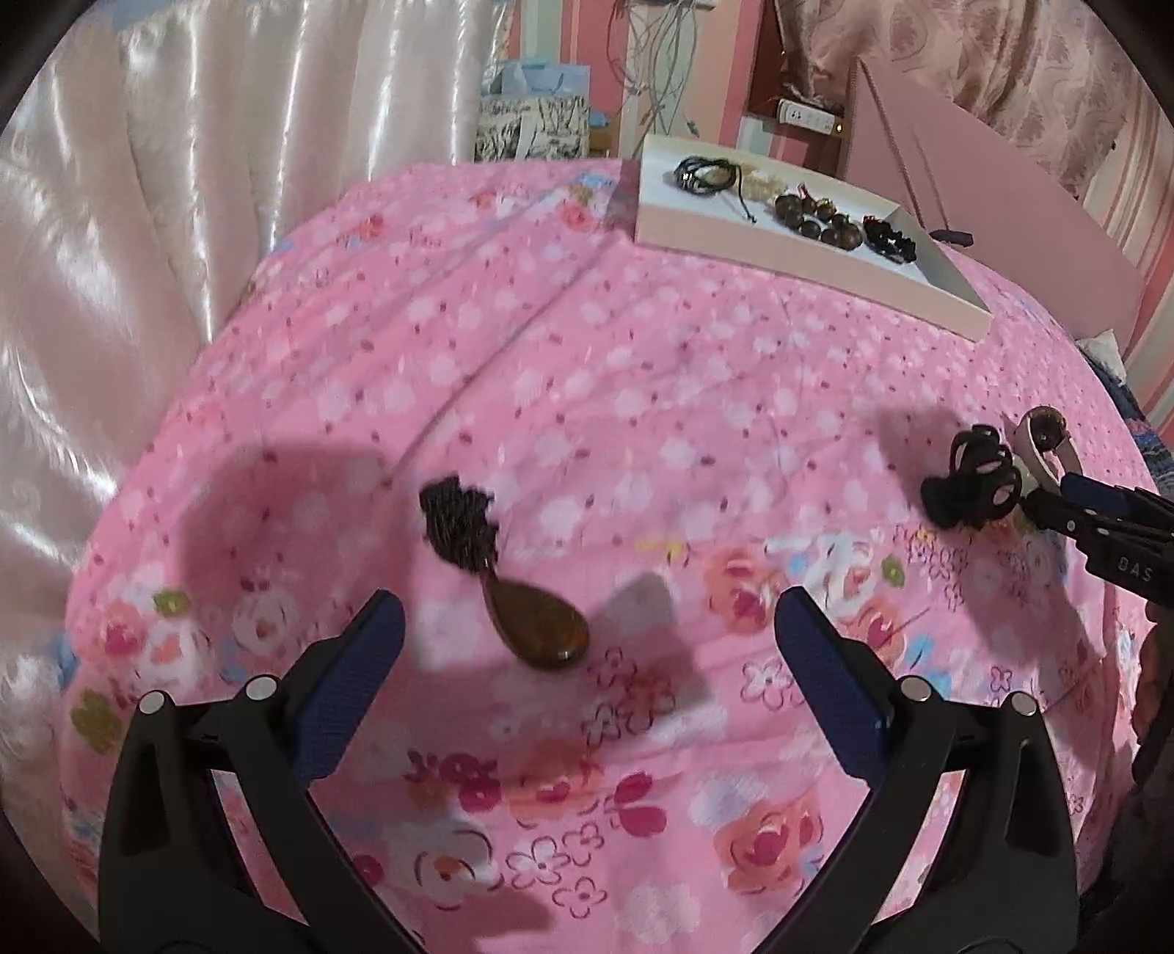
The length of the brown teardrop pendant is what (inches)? 1.4in
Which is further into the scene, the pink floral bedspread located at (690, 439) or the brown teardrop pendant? The pink floral bedspread
